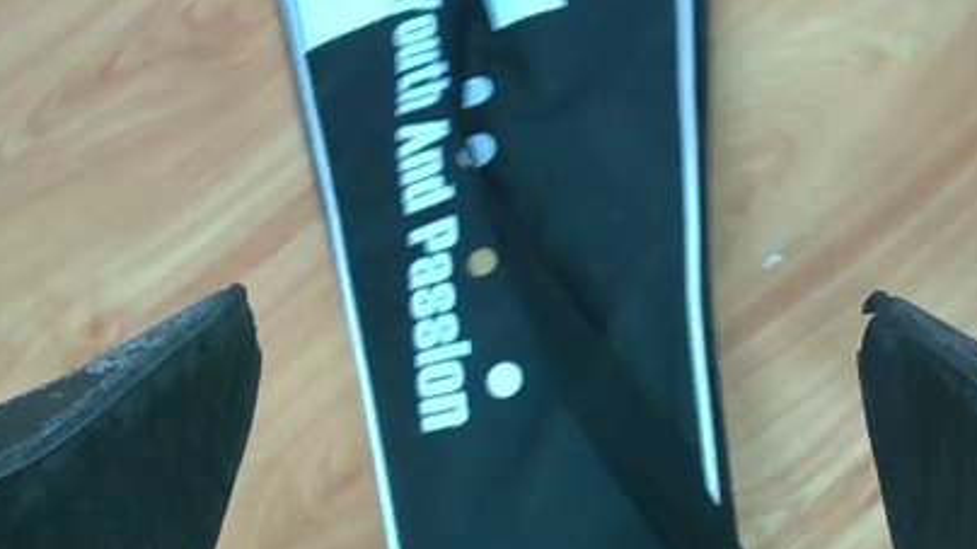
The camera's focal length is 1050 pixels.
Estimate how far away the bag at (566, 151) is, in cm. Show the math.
Actual size ≈ 13.9 cm
Edge pixels: (318, 170), (702, 141)
Size in the image = √((702 - 318)² + (170 - 141)²) = 385 px
Depth = focal length · actual size / size in the image = 1050 · 13.9 / 385 = 37.9 cm
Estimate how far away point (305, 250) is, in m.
0.387
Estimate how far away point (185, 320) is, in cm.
12.8
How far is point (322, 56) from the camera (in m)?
0.392
